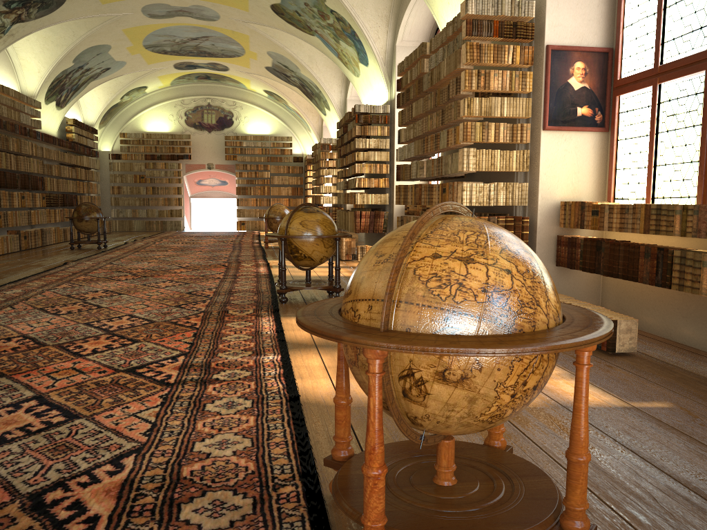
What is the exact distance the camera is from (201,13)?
1964cm

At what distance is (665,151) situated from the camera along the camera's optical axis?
6544 mm

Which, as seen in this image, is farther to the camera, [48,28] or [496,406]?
[48,28]

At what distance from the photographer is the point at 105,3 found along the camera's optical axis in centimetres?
1788

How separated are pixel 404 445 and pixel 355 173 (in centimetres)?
1277

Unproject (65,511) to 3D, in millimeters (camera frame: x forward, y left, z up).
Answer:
(2796, 1317, -1071)

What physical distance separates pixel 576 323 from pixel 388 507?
103cm

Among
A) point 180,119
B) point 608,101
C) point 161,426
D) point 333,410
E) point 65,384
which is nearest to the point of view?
point 161,426

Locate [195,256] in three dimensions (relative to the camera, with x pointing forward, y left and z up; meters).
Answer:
(16.15, 4.18, 0.55)

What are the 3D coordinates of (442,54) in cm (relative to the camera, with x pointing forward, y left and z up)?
(843, -122, 306)

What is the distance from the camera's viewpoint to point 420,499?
8.21ft

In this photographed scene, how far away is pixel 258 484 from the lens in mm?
3074

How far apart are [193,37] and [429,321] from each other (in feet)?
76.1

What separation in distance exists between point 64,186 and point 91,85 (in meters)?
4.46

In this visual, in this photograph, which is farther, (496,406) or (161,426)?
(161,426)

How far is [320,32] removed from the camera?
56.3 feet

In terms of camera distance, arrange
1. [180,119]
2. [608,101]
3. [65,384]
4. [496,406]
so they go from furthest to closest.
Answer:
[180,119], [608,101], [65,384], [496,406]

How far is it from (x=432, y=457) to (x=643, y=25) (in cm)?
614

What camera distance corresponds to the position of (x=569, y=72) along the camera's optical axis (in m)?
7.40

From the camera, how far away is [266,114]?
104ft

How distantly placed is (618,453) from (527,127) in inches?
190

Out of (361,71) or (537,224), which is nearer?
(537,224)

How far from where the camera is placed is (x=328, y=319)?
238cm
